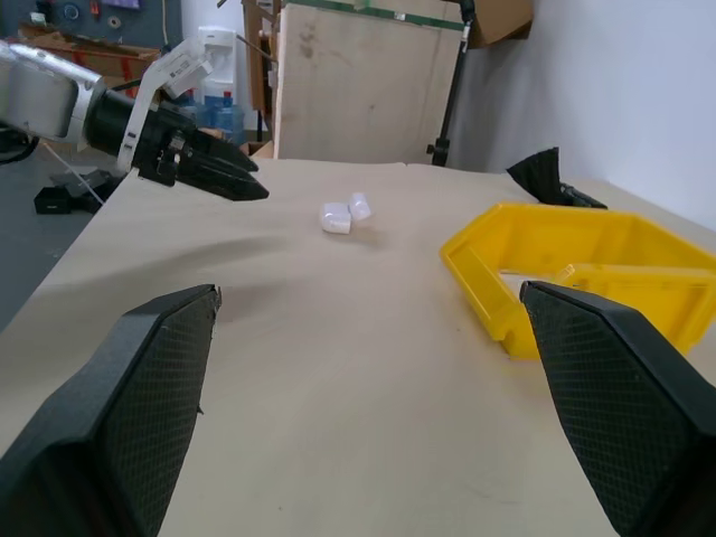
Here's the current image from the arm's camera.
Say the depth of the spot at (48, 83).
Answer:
0.306 m.
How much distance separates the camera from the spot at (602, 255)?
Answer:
0.432 m.
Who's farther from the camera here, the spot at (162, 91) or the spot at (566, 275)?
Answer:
The spot at (162, 91).
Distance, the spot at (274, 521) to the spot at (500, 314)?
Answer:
0.192 m.
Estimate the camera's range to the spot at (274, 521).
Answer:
0.193 m.
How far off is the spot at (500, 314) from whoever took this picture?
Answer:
0.302 m.
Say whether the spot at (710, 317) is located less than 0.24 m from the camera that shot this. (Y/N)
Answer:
N.
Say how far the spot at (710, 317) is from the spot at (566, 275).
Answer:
0.141 m.
